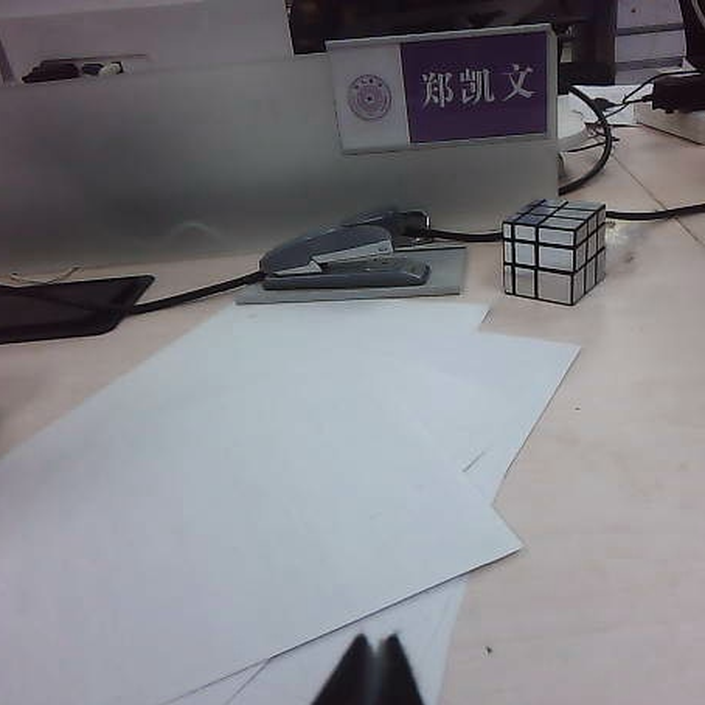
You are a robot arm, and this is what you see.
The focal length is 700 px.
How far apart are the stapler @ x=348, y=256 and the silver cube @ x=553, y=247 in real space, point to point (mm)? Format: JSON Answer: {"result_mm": 167}
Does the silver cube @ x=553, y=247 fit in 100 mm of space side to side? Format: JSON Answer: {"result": true}
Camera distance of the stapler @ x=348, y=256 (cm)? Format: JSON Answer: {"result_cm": 56.3}
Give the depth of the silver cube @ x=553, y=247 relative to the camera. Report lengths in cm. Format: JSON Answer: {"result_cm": 49.7}
